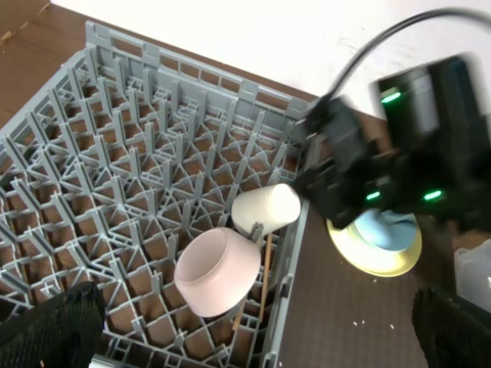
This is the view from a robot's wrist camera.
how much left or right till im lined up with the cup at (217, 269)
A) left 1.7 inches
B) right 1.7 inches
A
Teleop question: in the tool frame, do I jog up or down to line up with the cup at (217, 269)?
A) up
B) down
B
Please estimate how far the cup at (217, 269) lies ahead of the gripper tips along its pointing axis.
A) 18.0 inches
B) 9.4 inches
B
